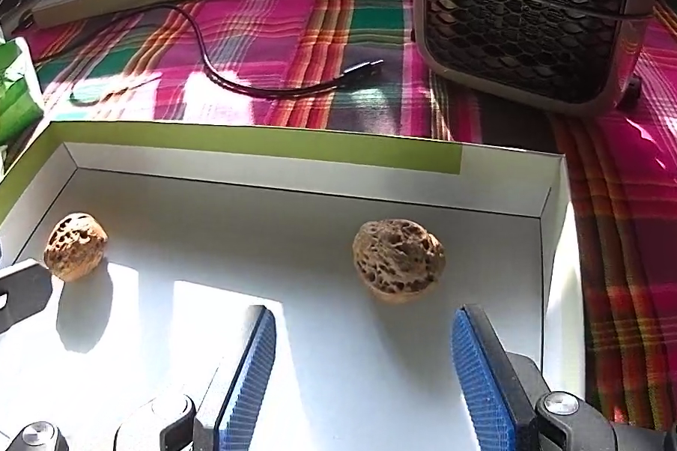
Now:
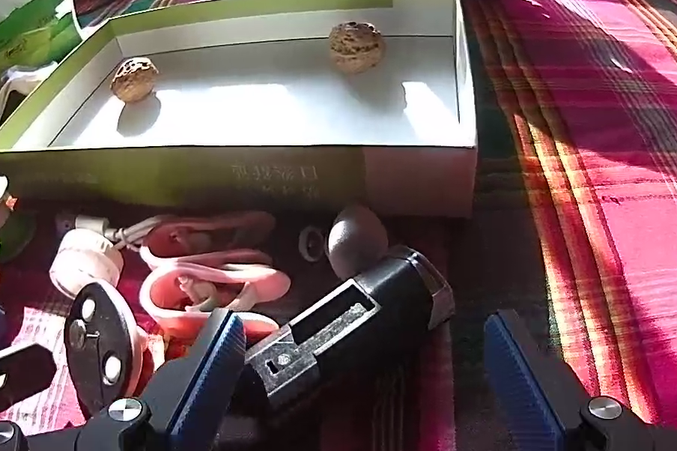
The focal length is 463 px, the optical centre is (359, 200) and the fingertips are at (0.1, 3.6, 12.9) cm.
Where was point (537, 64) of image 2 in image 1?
[651, 281]
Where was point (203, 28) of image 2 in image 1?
[180, 157]
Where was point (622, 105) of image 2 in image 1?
out of view
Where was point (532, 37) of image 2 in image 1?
[645, 217]
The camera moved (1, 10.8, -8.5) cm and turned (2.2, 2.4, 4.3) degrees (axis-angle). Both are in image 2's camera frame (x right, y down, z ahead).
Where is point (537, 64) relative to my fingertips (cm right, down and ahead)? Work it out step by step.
Same point in image 1: (651, 281)
Lens distortion: too large to triangulate
Estimated depth ≈ 24.5 cm
Right of the camera ≈ 10.3 cm
Down from the camera ≈ -7.9 cm
From the fingertips = (right, down, depth) - fingertips = (10.3, -7.9, 24.5) - (0.1, 3.6, 12.9) = (10.2, -11.5, 11.6) cm
Between the fingers? no
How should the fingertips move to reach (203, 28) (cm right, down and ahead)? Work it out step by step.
Same point in image 1: (180, 157)
Lens distortion: too large to triangulate
Estimated depth ≈ 27.9 cm
Right of the camera ≈ -10.3 cm
Down from the camera ≈ -11.4 cm
From the fingertips = (right, down, depth) - fingertips = (-10.3, -11.4, 27.9) - (0.1, 3.6, 12.9) = (-10.4, -15.0, 15.0) cm
Between the fingers? no
